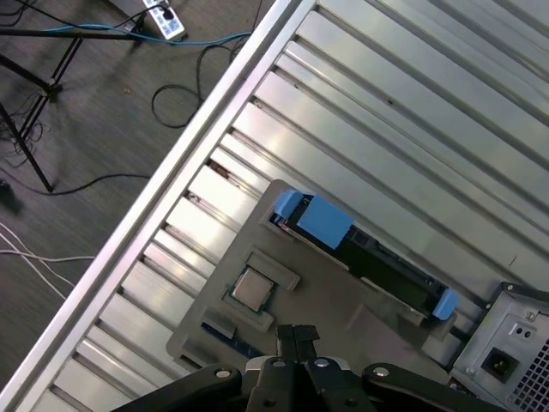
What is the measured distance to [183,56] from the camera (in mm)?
1205

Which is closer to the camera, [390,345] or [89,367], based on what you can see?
[390,345]

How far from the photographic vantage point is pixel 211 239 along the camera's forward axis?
0.350 meters

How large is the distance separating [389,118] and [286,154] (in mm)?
116

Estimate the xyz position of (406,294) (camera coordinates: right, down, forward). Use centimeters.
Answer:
(7.7, 4.9, 19.5)

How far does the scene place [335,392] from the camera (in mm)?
94

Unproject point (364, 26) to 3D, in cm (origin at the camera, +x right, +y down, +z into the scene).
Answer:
(9.7, -19.5, 35.9)

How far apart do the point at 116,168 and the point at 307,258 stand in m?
1.050

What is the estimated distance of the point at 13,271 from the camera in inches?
46.42

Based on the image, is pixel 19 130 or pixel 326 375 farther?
pixel 19 130

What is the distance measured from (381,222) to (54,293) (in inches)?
48.66

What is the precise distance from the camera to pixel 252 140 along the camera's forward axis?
13.94 inches

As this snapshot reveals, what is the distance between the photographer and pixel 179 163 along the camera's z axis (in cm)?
35.7

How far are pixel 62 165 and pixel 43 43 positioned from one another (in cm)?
43.5

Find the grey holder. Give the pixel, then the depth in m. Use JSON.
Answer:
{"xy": [343, 305], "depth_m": 0.340}

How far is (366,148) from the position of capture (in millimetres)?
355

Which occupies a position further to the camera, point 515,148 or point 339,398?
point 515,148

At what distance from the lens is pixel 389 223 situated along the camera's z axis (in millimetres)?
352
